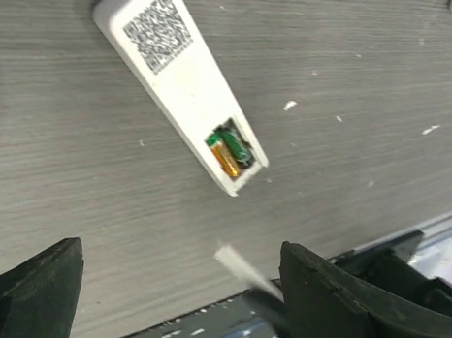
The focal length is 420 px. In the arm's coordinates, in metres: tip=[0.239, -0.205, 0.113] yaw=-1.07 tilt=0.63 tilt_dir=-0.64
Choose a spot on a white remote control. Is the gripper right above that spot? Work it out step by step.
White remote control: at (143, 18)
Going straight down, the gripper lands at: (74, 137)
Error right in the image ~ 0.031 m
Error up in the image ~ 0.058 m
Image right, in the arm's axes = (cos(yaw), sin(yaw)) = (cos(-1.07), sin(-1.07)) = (0.480, -0.877)
Image up, in the arm's axes = (-sin(yaw), cos(yaw)) = (0.877, 0.480)
Move = error right * image right + error up * image up = 0.031 * (0.480, -0.877) + 0.058 * (0.877, 0.480) = (0.066, 0.001) m
Target = tip + move = (0.239, -0.205) + (0.066, 0.001) = (0.305, -0.204) m
Distance to move = sqrt(0.066**2 + 0.001**2) = 0.066 m
Lined up (within 0.02 m)? 0.066 >= 0.02, so no
